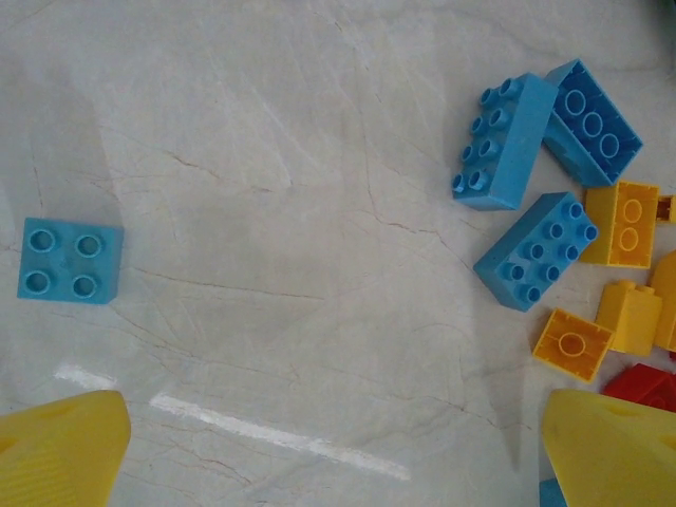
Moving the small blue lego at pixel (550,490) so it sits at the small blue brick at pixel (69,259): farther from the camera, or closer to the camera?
Closer.

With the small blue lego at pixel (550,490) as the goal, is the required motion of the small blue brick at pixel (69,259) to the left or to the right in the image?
Right.

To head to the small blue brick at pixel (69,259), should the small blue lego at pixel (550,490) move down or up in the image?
Up.

